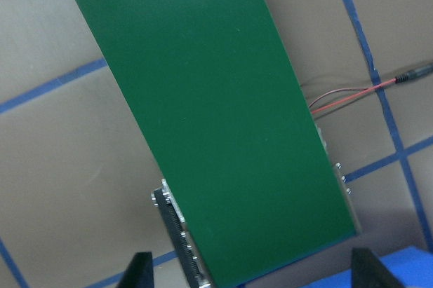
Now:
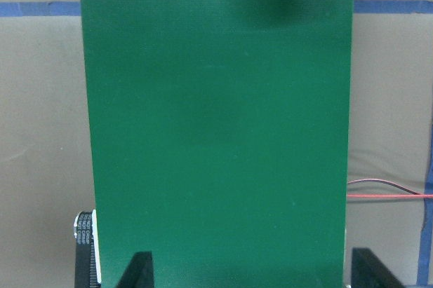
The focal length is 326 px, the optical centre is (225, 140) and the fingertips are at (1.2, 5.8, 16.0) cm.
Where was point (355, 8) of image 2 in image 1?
out of view
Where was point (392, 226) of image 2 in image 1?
[362, 118]
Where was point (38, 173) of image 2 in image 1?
[113, 181]
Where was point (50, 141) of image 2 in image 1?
[113, 157]
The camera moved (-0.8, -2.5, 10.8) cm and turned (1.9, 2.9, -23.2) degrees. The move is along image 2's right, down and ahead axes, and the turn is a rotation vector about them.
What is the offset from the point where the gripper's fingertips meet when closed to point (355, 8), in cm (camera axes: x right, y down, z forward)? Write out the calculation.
Match in image 1: out of view, so can't triangulate
Estimated depth ≈ 24.4 cm
Right of the camera = (x - centre x) * depth / focal length = (355 - 225) * 24.4 / 326 = 9.7 cm
Down from the camera = (y - centre y) * depth / focal length = (8 - 140) * 24.4 / 326 = -9.9 cm
Offset = (right, down, depth) - fingertips = (9.7, -9.9, 24.4) - (1.2, 5.8, 16.0) = (8.5, -15.7, 8.4) cm
Between the fingers? no
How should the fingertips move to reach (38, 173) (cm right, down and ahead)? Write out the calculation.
Match in image 1: (113, 181)
Lens distortion: small
With the camera's turn undone = (113, 181) rotated by (-1.9, -2.9, 23.2) degrees = (85, 141)
Shift in x = 85 - 38 = 47 px
Pixels from centre = 85 - 225 = -140 px
Depth = (focal length * move right - pixels from centre * move ahead) / shift = (326 * (-0.8) - (-140) * 10.8) / 47 = (-260.8 - (-1512)) / 47 = 1251.2 / 47 = 26.6 cm
Right of the camera = (x - centre x) * depth / focal length = (38 - 225) * 26.6 / 326 = -15.3 cm
Down from the camera = (y - centre y) * depth / focal length = (173 - 140) * 26.6 / 326 = 2.7 cm
Offset = (right, down, depth) - fingertips = (-15.3, 2.7, 26.6) - (1.2, 5.8, 16.0) = (-16.5, -3.1, 10.6) cm
Between the fingers? no
